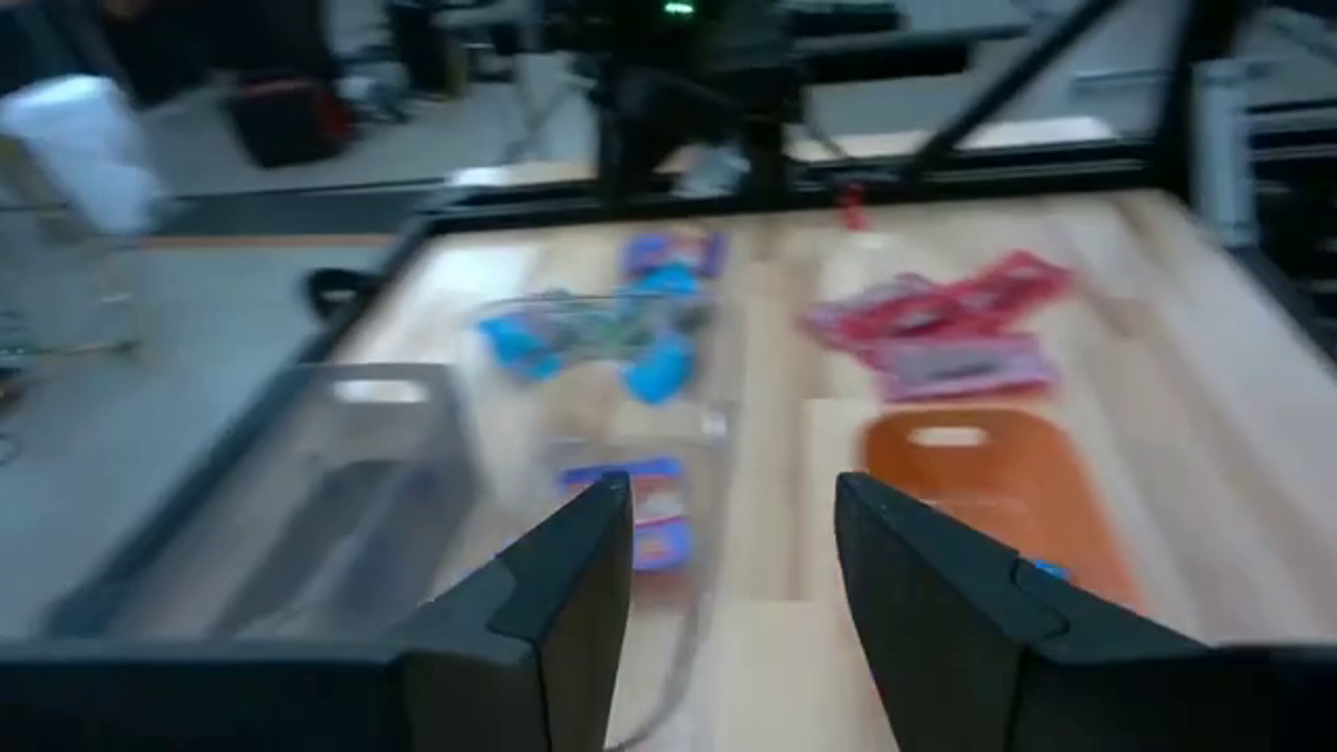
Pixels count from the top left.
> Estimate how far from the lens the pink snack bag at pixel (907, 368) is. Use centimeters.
46.0
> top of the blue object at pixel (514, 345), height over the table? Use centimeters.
2.7
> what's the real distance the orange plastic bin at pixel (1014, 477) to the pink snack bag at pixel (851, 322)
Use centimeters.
18.8
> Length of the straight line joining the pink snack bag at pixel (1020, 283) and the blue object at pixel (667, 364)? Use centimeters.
28.4
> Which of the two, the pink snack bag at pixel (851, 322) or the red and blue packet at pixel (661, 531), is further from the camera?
pink snack bag
